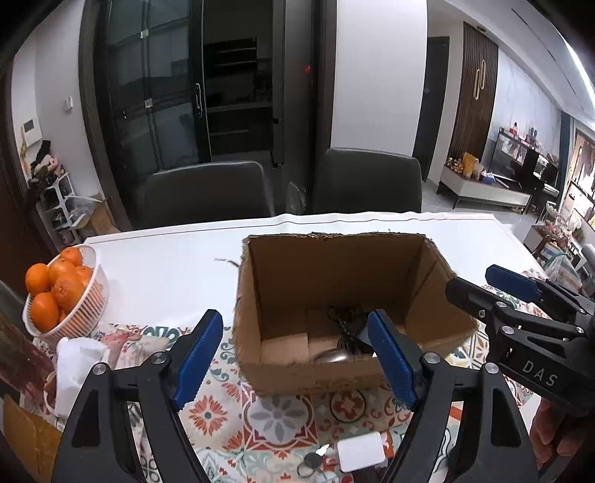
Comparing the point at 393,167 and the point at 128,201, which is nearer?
the point at 393,167

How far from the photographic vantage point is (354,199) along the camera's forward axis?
719mm

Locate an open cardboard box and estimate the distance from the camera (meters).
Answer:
[335,268], 0.290 meters

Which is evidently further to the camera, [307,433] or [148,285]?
[148,285]

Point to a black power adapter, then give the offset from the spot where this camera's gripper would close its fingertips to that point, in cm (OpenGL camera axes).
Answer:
(358, 324), offset (9.2, -6.8, -17.8)

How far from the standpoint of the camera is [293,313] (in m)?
0.339

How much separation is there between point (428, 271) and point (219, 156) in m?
3.170

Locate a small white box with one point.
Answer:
[360,451]

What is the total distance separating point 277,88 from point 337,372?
1500 mm

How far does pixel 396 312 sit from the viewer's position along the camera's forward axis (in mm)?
335

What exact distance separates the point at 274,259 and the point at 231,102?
3.192 metres

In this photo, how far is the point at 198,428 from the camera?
209 millimetres

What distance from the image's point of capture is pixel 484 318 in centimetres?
9.3

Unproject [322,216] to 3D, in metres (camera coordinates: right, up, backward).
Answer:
(0.068, 0.090, -0.561)

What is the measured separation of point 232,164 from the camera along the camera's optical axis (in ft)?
1.827

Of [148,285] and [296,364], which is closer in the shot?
[296,364]

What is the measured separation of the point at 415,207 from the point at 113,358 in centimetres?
90.3

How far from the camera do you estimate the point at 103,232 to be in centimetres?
119.9

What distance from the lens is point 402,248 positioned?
0.898 feet

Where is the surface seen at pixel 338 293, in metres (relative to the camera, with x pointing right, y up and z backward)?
(0.063, -0.060, -0.326)
